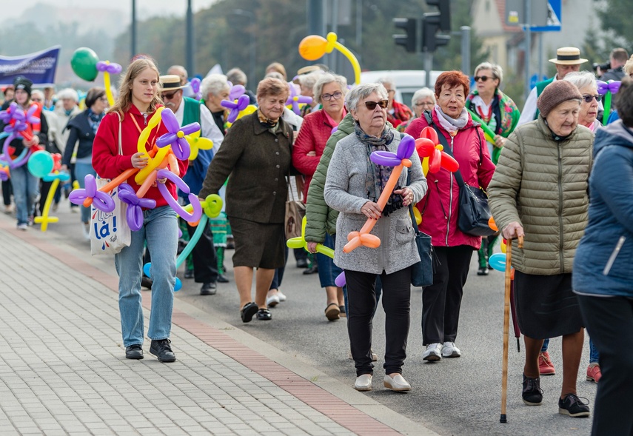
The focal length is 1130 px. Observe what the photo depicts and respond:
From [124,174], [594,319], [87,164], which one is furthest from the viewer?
[87,164]

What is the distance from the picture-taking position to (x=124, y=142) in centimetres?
701

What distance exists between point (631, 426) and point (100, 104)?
33.8 ft

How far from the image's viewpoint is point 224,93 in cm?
1077

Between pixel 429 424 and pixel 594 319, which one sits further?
pixel 429 424

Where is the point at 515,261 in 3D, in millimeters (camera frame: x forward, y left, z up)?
(5922, -1041, -228)

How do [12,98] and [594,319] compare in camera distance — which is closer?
[594,319]

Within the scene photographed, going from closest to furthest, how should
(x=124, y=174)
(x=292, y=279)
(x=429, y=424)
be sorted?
(x=429, y=424), (x=124, y=174), (x=292, y=279)

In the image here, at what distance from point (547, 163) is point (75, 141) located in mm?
9109

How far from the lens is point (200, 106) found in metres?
10.1

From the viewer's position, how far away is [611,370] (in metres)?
4.63

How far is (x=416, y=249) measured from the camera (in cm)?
644

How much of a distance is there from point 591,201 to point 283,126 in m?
4.19

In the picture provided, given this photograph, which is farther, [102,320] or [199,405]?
[102,320]

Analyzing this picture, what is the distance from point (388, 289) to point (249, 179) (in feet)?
8.02

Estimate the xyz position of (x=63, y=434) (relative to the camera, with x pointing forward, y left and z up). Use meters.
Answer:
(5.28, 1.18, -1.01)

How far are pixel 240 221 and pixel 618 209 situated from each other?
449cm

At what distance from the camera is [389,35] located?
2758 inches

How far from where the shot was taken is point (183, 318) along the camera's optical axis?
8844 millimetres

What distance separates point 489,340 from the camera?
795 cm

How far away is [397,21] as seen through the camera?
16828 millimetres

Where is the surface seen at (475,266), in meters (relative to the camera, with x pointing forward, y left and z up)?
(11.98, -1.68, -0.52)

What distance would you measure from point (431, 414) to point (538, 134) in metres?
1.57
